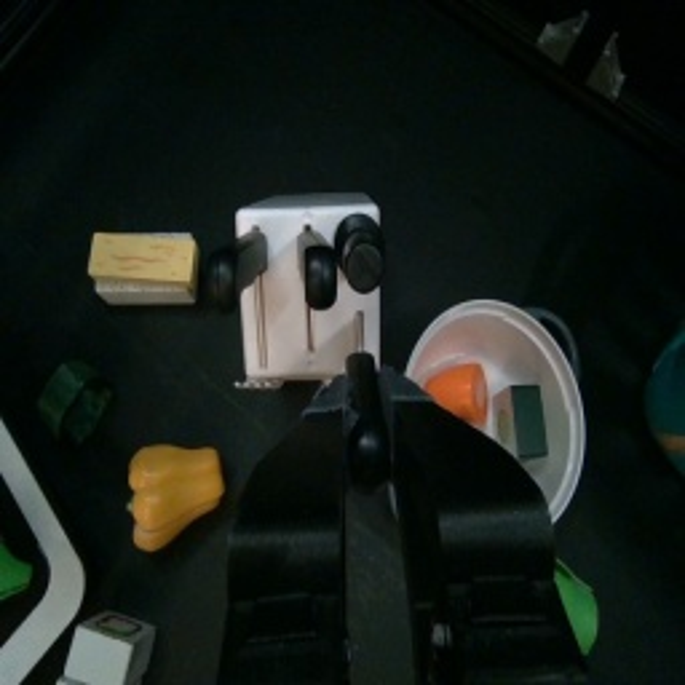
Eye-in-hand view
**Question:** How broad is the block at (517, 410)? [mm] Digits only.
**Answer:** 33

**Question:** Depth estimate for the block at (517, 410), please. [mm] Digits only.
**Answer:** 290

